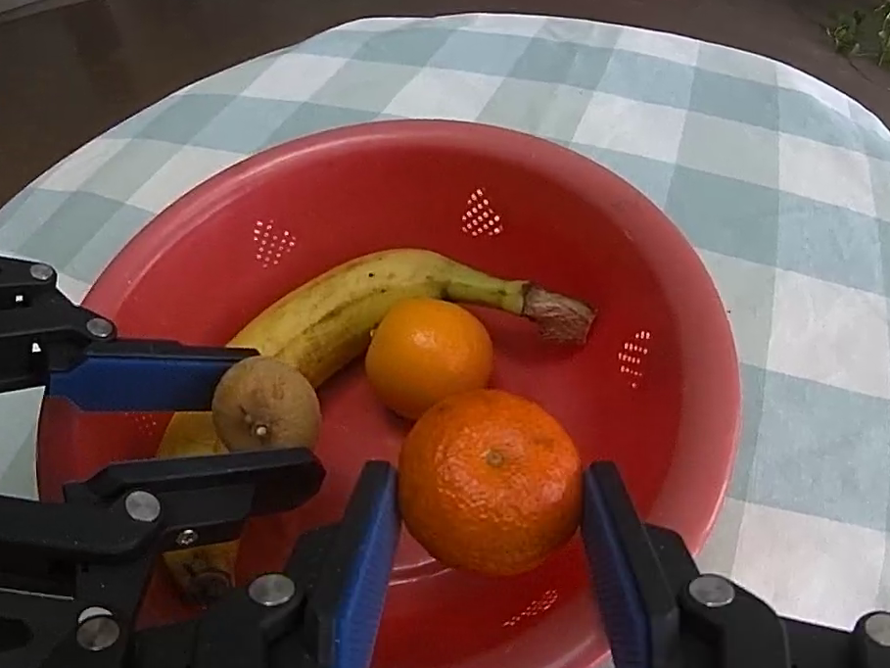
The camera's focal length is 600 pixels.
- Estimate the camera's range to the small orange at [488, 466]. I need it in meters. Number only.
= 0.112
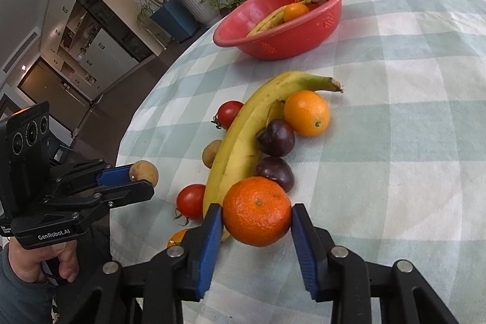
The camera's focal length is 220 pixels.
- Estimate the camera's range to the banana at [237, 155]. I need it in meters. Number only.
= 0.170
